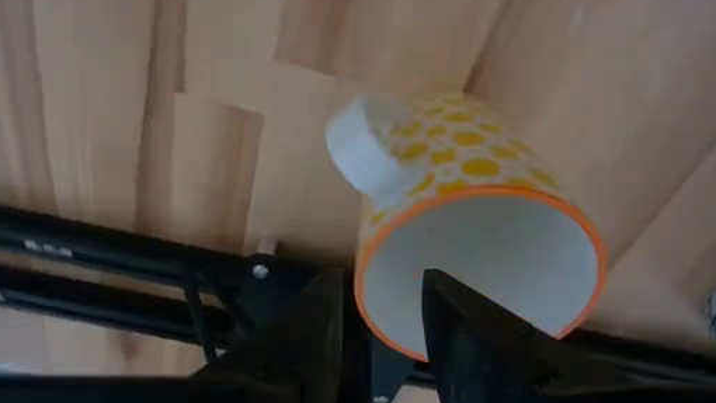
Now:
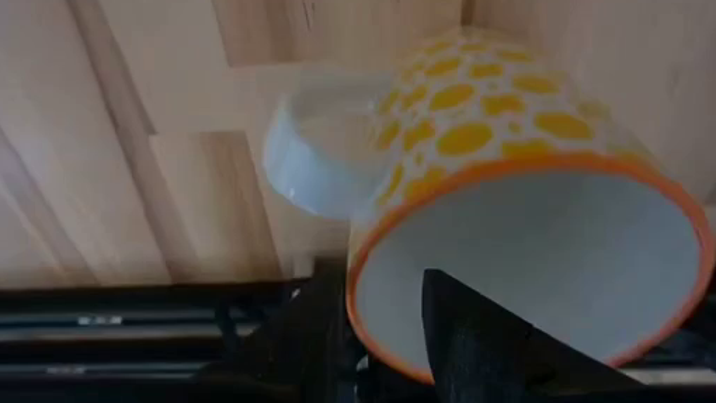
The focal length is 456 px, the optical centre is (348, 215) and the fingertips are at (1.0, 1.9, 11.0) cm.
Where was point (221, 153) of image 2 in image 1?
[234, 128]
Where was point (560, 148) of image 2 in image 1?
[539, 192]
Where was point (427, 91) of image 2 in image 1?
[447, 130]
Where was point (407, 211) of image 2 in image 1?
[431, 205]
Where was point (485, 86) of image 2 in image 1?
[491, 138]
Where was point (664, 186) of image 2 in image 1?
[591, 232]
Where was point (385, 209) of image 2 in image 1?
[415, 199]
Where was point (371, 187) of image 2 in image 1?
[400, 183]
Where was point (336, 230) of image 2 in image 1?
[305, 221]
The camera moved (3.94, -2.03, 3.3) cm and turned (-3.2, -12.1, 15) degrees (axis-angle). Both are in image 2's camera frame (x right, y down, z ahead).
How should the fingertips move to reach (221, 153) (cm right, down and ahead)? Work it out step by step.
Match in image 1: (234, 128)
Lens distortion: small
With the camera's turn undone = (234, 128) rotated by (3.2, 12.1, -15) degrees = (310, 124)
Disparity in x = 310 - 221 = 89 px
Pixels from centre = 310 - 348 = -38 px
Depth = (focal length * move right - pixels from centre * move ahead) / disparity = (456 * 3.94 - (-38) * 3.3) / 89 = (1796.64 - (-125.4)) / 89 = 1922.04 / 89 = 21.6 cm
Right of the camera = (x - centre x) * depth / focal length = (221 - 348) * 21.6 / 456 = -6.0 cm
Down from the camera = (y - centre y) * depth / focal length = (153 - 215) * 21.6 / 456 = -2.9 cm
From the fingertips = (right, down, depth) - fingertips = (-6.0, -2.9, 21.6) - (1.0, 1.9, 11.0) = (-7.0, -4.8, 10.6) cm
Would the fingertips close on that exact spot? no
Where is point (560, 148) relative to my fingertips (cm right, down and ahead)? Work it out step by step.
Match in image 1: (539, 192)
Lens distortion: small
With the camera's turn undone = (539, 192) rotated by (3.2, 12.1, -15) degrees = (648, 93)
Disparity in x = 648 - 560 = 88 px
Pixels from centre = 648 - 348 = 300 px
Depth = (focal length * move right - pixels from centre * move ahead) / disparity = (456 * 3.94 - 300 * 3.3) / 88 = (1796.64 - 990) / 88 = 806.64 / 88 = 9.2 cm
Right of the camera = (x - centre x) * depth / focal length = (560 - 348) * 9.2 / 456 = 4.3 cm
Down from the camera = (y - centre y) * depth / focal length = (148 - 215) * 9.2 / 456 = -1.4 cm
From the fingertips = (right, down, depth) - fingertips = (4.3, -1.4, 9.2) - (1.0, 1.9, 11.0) = (3.3, -3.3, -1.8) cm
Would the fingertips close on that exact spot? no
